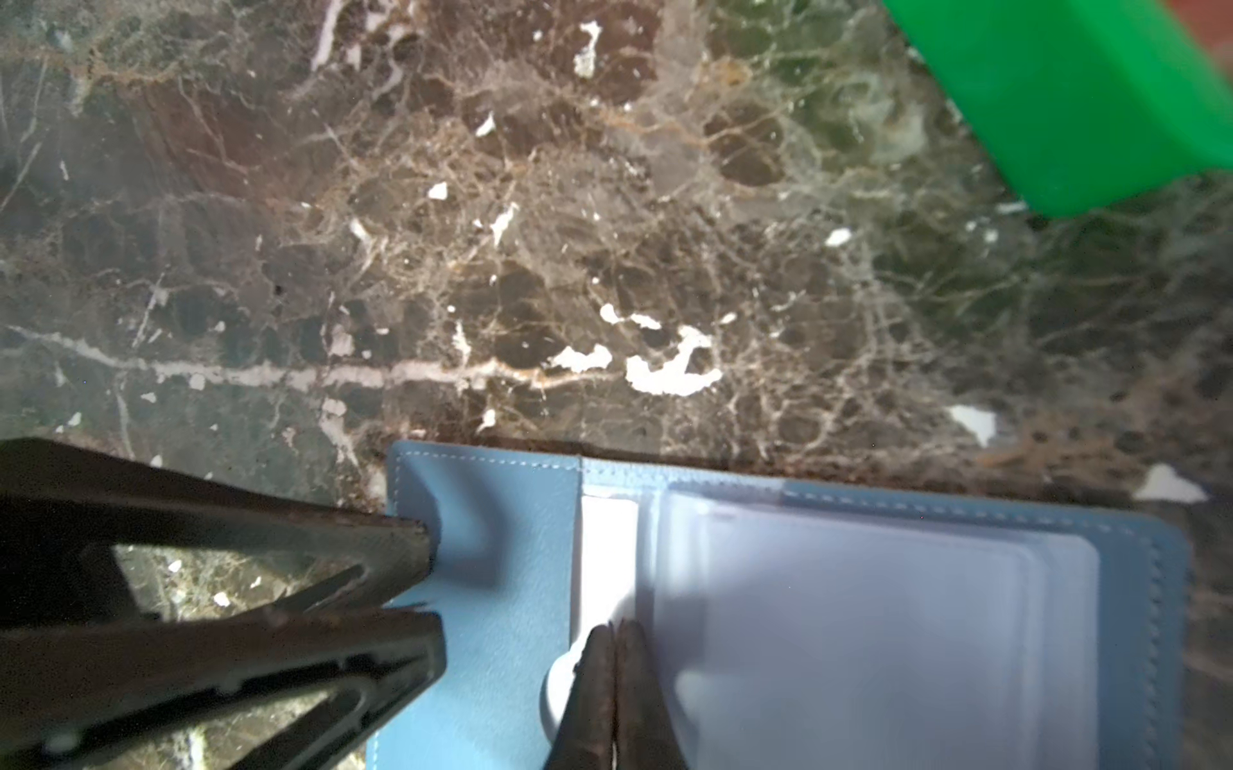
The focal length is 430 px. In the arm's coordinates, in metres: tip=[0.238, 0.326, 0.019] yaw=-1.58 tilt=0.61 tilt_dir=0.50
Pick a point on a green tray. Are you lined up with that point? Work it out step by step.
Green tray: at (1082, 86)
Spot straight below the gripper: (622, 629)
Offset right in the image: about 0.069 m
Offset up in the image: about 0.084 m
Image right, in the arm's axes = (cos(yaw), sin(yaw)) = (cos(-1.58), sin(-1.58)) = (-0.009, -1.000)
Image up, in the arm's axes = (-sin(yaw), cos(yaw)) = (1.000, -0.009)
Move = offset right * image right + offset up * image up = 0.069 * (-0.009, -1.000) + 0.084 * (1.000, -0.009) = (0.083, -0.070) m
Goal = tip + move = (0.238, 0.326) + (0.083, -0.070) = (0.321, 0.256) m
Length of the move = sqrt(0.083^2 + (-0.070)^2) = 0.109 m
Lined up (within 0.02 m)? 0.109 >= 0.02, so no
